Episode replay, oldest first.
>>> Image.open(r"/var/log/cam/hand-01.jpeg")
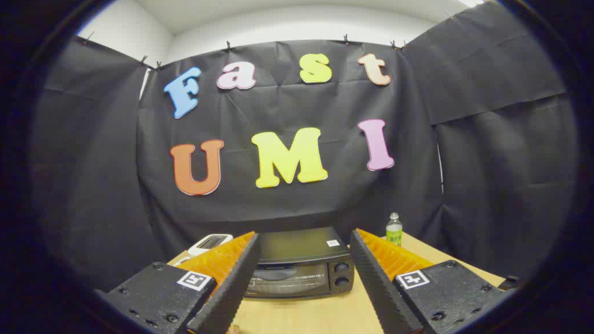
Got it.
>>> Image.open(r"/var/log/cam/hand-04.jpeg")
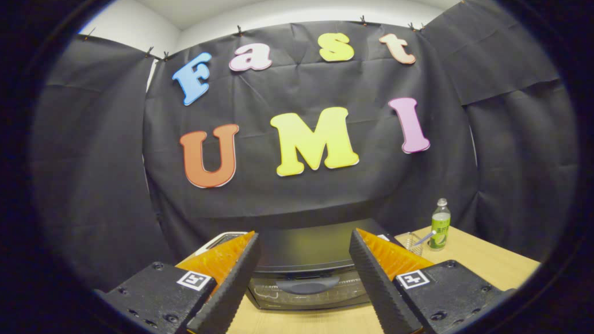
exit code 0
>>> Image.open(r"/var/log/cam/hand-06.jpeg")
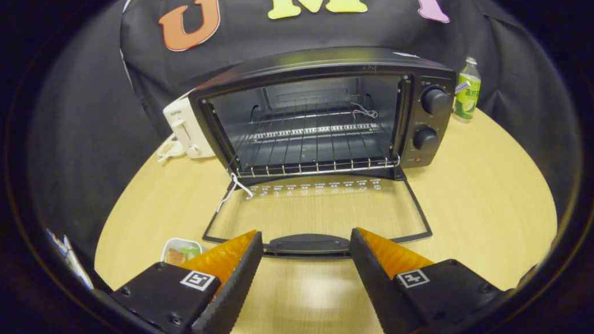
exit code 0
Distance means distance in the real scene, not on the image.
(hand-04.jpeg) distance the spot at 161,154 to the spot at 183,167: 17.4 cm
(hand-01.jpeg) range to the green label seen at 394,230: 54.9 cm
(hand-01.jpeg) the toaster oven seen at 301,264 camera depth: 38.2 cm
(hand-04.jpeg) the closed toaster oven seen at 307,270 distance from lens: 27.4 cm
